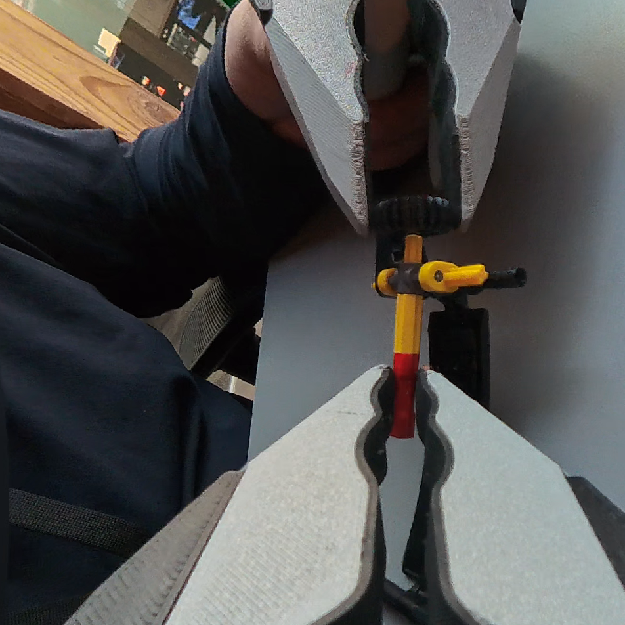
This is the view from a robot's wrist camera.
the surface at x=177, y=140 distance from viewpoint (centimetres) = 36
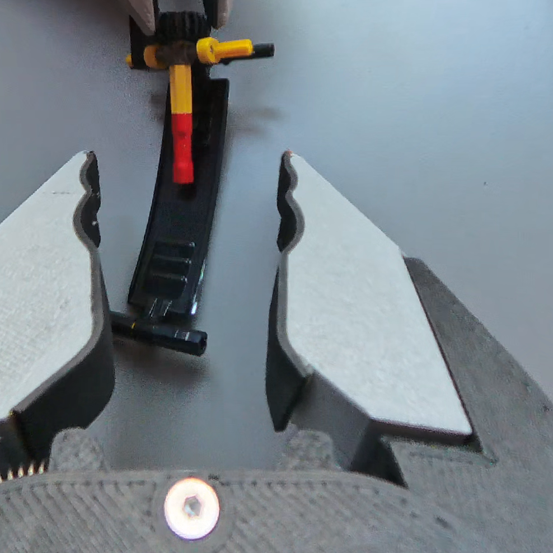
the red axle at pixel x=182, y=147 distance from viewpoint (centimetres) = 14
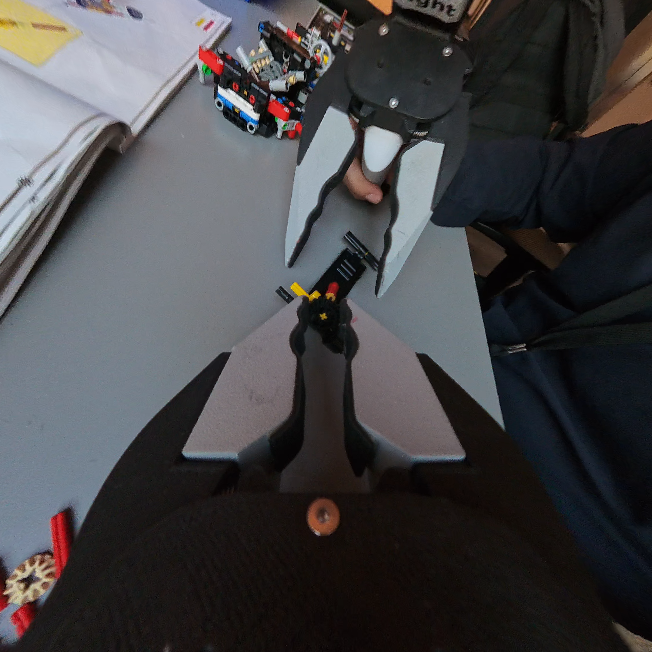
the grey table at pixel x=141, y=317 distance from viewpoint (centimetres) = 15
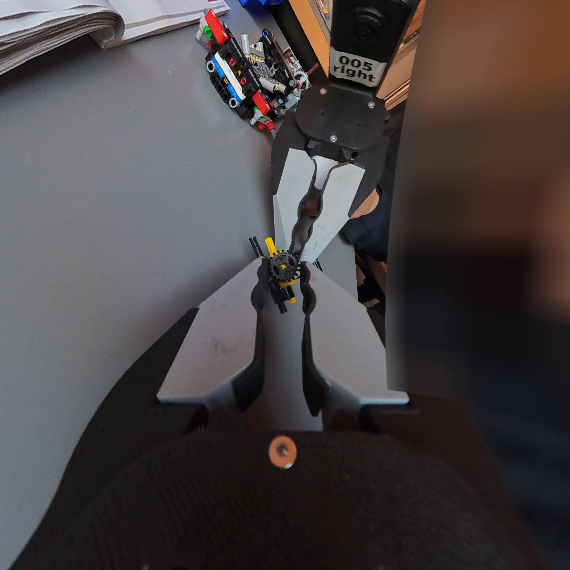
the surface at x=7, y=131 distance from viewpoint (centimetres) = 9
